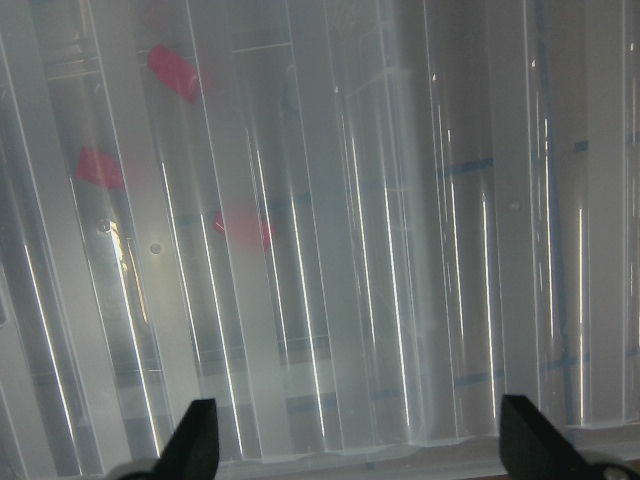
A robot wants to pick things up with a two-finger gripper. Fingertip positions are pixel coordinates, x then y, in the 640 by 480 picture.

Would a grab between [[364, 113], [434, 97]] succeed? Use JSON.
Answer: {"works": false, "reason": "slips"}

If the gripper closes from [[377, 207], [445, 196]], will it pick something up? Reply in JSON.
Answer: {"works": false, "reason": "misses"}

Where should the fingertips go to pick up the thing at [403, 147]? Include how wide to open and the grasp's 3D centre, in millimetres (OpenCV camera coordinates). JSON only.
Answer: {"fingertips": [[380, 149], [426, 141]], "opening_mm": 48, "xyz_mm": [78, -93, 469]}

